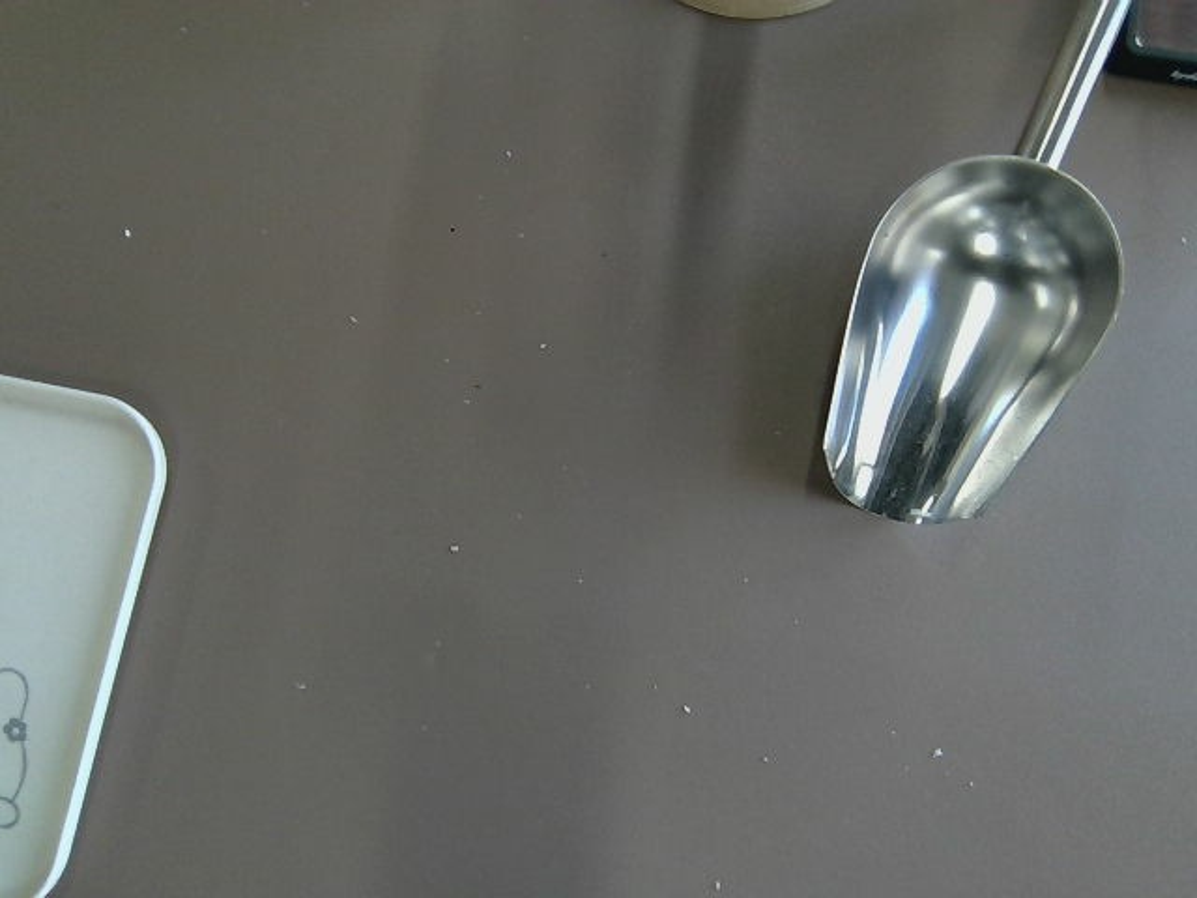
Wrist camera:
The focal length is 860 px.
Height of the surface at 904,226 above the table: 3.5 centimetres
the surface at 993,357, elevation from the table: 2.3 centimetres
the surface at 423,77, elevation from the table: 0.0 centimetres
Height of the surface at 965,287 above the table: 2.0 centimetres
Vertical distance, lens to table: 37.1 centimetres
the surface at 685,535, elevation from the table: 0.0 centimetres
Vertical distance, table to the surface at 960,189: 3.7 centimetres
